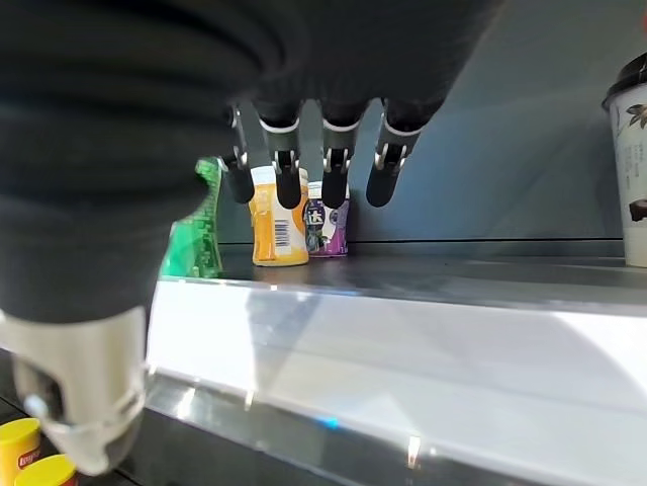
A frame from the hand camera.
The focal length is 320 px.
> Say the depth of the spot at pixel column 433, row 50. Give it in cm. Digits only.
6.1
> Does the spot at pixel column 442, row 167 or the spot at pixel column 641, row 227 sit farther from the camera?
spot at pixel column 442, row 167
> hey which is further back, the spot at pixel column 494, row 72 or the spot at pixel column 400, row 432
spot at pixel column 494, row 72
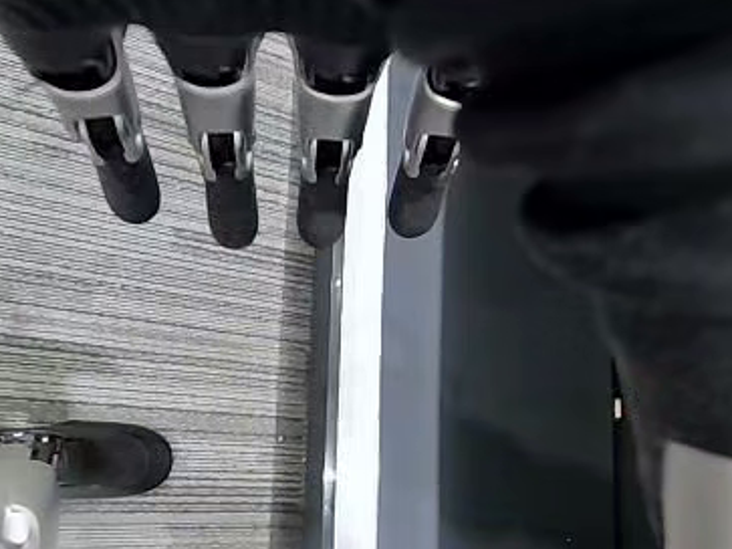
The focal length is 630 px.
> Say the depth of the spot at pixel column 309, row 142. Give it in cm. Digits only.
16.1
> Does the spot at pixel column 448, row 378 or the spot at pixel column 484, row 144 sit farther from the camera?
spot at pixel column 448, row 378
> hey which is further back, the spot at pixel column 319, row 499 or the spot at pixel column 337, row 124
spot at pixel column 319, row 499
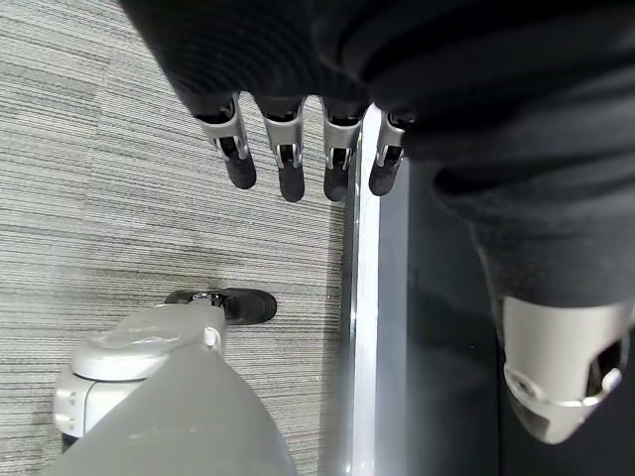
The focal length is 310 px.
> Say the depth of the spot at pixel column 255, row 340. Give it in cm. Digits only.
56.8
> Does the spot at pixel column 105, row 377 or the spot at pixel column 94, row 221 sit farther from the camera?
spot at pixel column 94, row 221
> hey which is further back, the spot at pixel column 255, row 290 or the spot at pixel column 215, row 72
spot at pixel column 255, row 290
